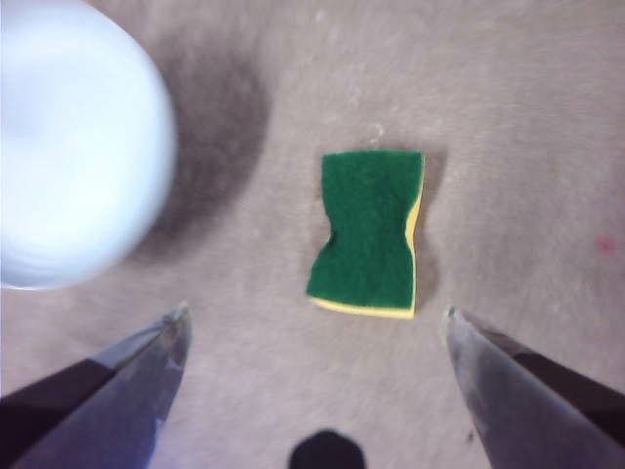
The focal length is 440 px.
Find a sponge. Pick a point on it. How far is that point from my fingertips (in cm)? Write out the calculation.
Where the fingertips would meet: at (323, 339), depth ≈ 12.3 cm
Sponge: at (363, 274), depth ≈ 26.3 cm
Ahead = object depth - fingertip depth = 26.3 - 12.3 = 14.0 cm
Right of the fingertips ≈ 2.5 cm
Down from the fingertips ≈ -0.5 cm
Straight-line distance = √(ahead² + right² + down²) = √(14.0² + 2.5² + (-0.5)²) = 14.2 cm
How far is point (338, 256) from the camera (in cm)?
27.3
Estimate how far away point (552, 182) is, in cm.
27.1
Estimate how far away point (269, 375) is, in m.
0.090
